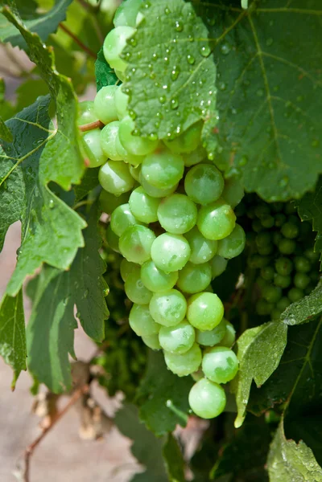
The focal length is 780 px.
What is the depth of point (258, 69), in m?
0.290
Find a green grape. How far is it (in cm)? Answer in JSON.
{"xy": [117, 46], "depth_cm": 30.3}
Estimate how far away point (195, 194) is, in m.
0.308
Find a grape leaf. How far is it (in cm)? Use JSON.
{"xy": [60, 312], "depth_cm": 40.2}
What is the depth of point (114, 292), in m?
0.451
